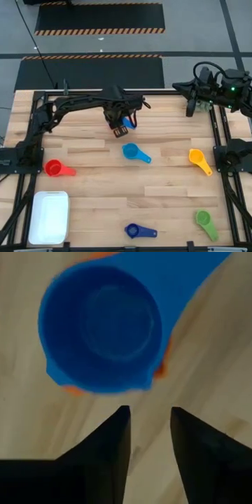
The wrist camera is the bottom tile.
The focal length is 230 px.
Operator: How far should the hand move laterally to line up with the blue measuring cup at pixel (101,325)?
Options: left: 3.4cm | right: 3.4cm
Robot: left: 3.4cm
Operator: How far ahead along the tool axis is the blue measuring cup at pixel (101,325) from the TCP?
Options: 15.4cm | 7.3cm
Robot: 7.3cm
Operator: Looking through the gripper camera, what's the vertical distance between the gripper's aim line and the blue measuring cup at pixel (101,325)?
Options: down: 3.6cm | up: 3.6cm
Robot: up: 3.6cm
